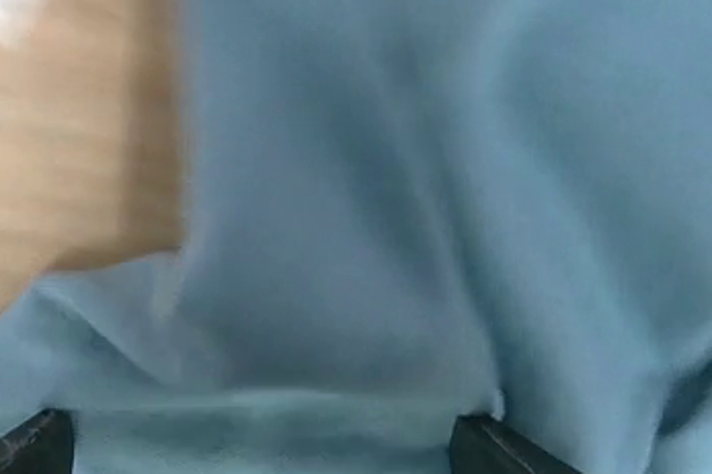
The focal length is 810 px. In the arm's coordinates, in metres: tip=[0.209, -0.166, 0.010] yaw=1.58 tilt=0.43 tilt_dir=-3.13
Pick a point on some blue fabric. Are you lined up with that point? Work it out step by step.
Blue fabric: at (561, 117)
Going straight down, the gripper lands at: (269, 424)
Gap right in the image: about 0.048 m
Gap up in the image: about 0.057 m
Image right, in the arm's axes = (cos(yaw), sin(yaw)) = (cos(1.58), sin(1.58)) = (-0.009, 1.000)
Image up, in the arm's axes = (-sin(yaw), cos(yaw)) = (-1.000, -0.009)
Move = gap right * image right + gap up * image up = 0.048 * (-0.009, 1.000) + 0.057 * (-1.000, -0.009) = (-0.057, 0.047) m
Goal = tip + move = (0.209, -0.166) + (-0.057, 0.047) = (0.152, -0.119) m
Distance to move = sqrt((-0.057)^2 + 0.047^2) = 0.074 m
Lined up (within 0.02 m)? 0.074 >= 0.02, so no
